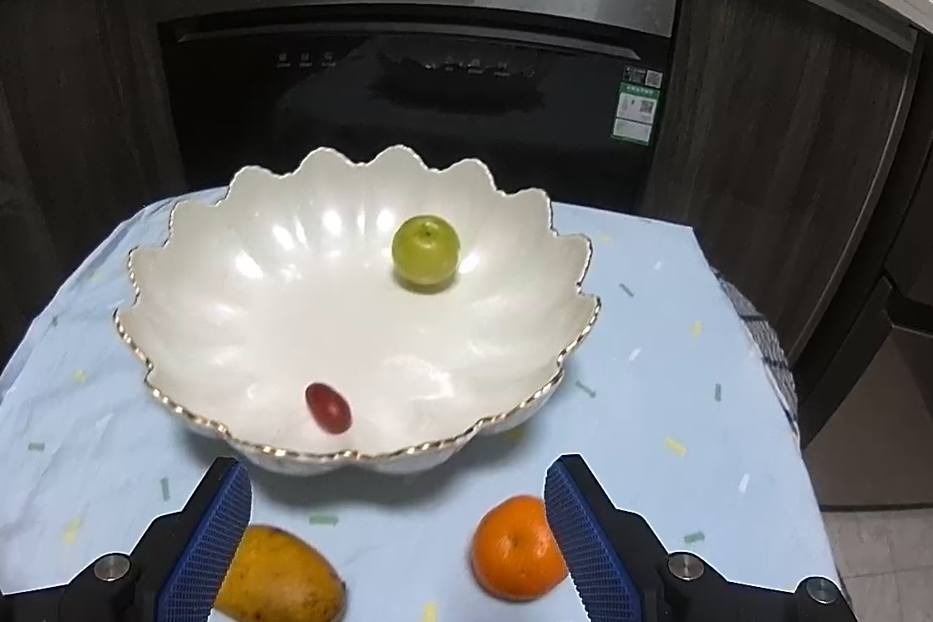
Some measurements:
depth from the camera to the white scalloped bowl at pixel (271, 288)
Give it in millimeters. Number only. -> 366
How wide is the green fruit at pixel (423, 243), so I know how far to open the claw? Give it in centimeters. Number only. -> 4.5
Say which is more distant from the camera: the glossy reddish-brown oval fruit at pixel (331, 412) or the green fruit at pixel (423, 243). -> green fruit
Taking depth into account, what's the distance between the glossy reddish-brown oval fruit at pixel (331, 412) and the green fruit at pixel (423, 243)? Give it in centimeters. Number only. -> 13.3
